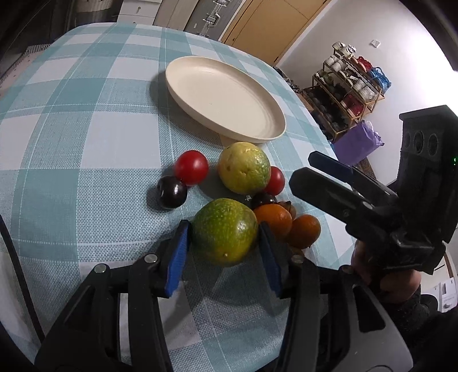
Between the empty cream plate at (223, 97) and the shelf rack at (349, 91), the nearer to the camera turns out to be the empty cream plate.
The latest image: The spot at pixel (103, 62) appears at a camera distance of 19.9 centimeters.
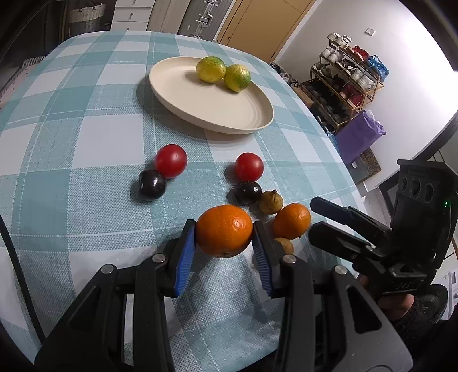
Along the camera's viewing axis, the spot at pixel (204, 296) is 12.9 centimeters out.
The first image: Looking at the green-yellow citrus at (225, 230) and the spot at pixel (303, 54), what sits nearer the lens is the green-yellow citrus at (225, 230).
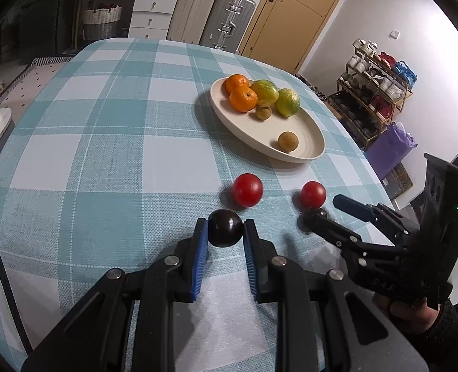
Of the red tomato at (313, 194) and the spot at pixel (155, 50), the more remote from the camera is the spot at pixel (155, 50).
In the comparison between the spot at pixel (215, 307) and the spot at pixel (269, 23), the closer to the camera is the spot at pixel (215, 307).
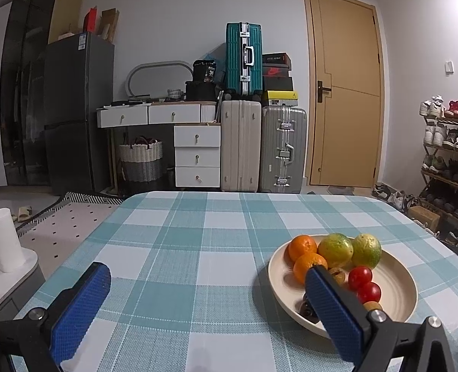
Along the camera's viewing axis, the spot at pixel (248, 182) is 197.2 centimeters out.
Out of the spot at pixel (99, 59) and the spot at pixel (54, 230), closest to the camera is the spot at pixel (54, 230).
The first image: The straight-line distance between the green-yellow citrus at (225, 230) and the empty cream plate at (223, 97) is 24.5 centimeters.
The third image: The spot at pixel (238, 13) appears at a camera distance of 117.2 centimeters.
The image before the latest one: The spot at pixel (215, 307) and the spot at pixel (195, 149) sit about 17.3 centimeters from each other.
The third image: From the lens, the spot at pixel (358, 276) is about 11.4 centimeters away.
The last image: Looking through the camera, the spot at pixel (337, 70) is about 214.8 centimeters away.
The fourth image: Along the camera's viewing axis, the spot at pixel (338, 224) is 47.8 centimeters out.
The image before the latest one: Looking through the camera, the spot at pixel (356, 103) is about 156.4 centimeters away.
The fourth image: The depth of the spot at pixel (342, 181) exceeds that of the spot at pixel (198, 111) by 70.9 centimeters.
